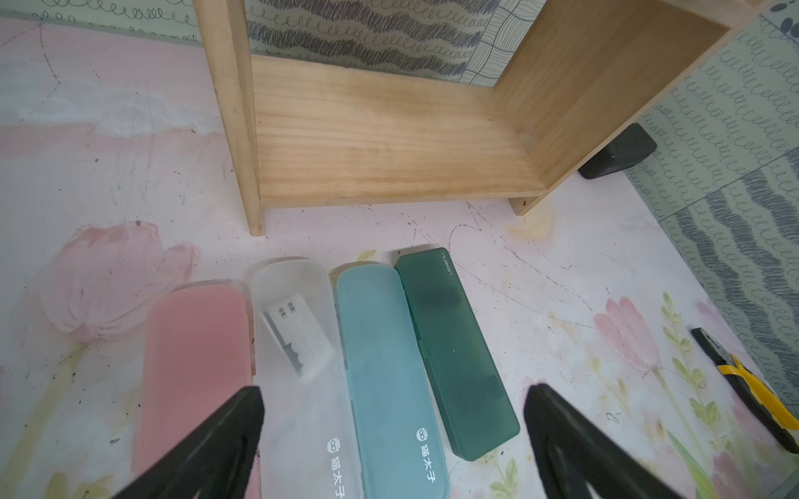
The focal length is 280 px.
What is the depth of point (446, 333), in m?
0.30
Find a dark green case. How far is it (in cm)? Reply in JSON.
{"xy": [481, 423], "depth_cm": 26.9}
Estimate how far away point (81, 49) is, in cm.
34.8
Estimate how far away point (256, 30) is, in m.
0.44
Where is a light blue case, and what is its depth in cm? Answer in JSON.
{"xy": [403, 465], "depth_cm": 24.1}
